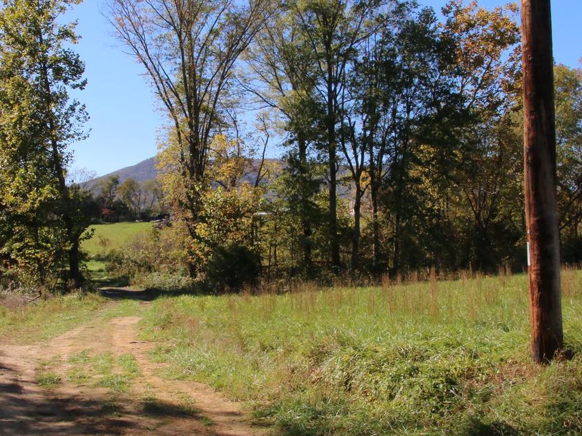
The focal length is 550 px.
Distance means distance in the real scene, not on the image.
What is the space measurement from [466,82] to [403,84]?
5.91 metres

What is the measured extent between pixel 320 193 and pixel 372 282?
47.1 feet

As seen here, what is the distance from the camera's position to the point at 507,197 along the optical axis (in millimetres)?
36098

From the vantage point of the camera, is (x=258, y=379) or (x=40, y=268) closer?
(x=258, y=379)

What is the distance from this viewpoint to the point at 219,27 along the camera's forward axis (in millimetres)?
33632

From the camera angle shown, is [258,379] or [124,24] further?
[124,24]

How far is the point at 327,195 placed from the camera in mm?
32709

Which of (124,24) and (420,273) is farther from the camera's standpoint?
(124,24)

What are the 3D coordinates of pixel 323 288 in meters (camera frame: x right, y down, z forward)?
(1.00, 2.23, 17.61)

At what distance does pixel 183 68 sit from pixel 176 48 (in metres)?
1.28

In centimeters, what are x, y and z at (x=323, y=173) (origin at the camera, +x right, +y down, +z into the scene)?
(183, -251, 3164)

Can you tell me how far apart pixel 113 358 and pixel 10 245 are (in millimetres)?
19796

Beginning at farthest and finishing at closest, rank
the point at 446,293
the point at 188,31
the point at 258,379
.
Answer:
the point at 188,31 > the point at 446,293 > the point at 258,379

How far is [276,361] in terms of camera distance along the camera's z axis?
9147mm

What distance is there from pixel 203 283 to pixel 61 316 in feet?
38.3

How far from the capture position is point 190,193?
33.0 metres

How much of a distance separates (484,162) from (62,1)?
25902 millimetres

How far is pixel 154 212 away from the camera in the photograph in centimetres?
4288

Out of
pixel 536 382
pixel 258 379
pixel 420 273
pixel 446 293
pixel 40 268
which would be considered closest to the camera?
pixel 536 382

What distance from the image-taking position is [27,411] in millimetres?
7423

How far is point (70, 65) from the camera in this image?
91.9 ft

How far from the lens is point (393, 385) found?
7.15 metres

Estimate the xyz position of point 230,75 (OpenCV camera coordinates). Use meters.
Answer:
(-3.95, -9.15, 35.44)
